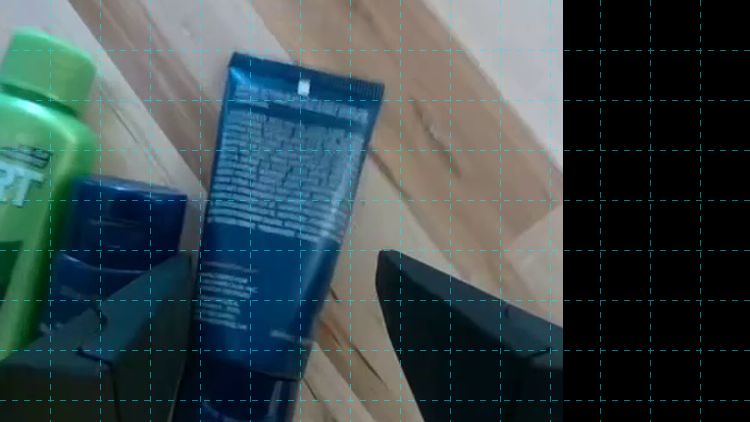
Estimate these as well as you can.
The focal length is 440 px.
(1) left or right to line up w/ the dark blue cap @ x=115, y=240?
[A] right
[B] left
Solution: [B]
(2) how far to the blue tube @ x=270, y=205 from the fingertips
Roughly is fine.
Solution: 16 millimetres.
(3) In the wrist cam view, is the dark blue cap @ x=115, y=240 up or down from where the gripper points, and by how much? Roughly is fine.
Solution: Up 10 millimetres.
